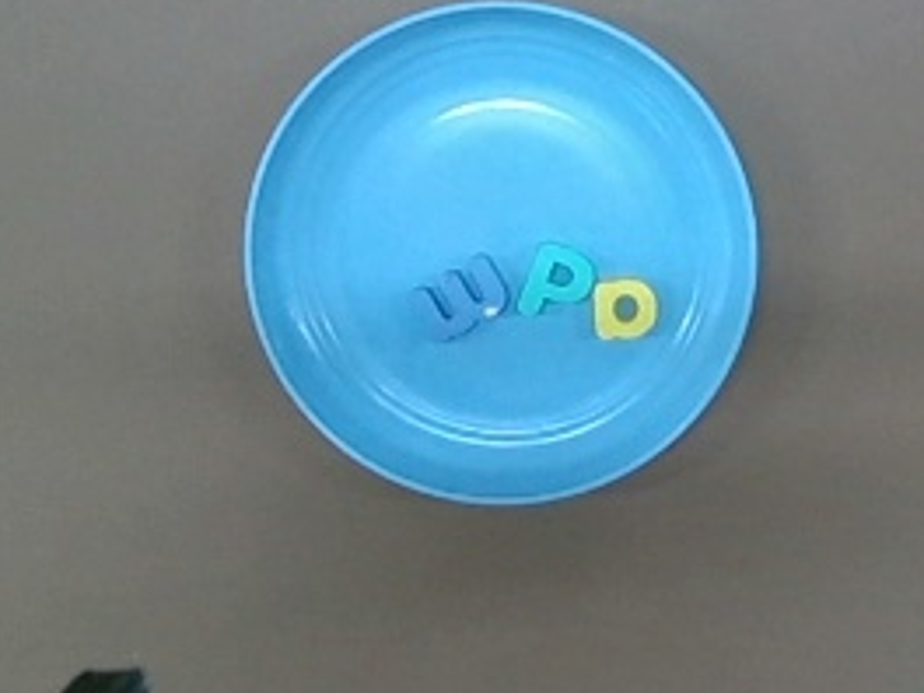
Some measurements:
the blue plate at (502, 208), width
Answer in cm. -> Something like 19.8 centimetres.
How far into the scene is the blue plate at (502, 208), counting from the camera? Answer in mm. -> The depth is 541 millimetres.
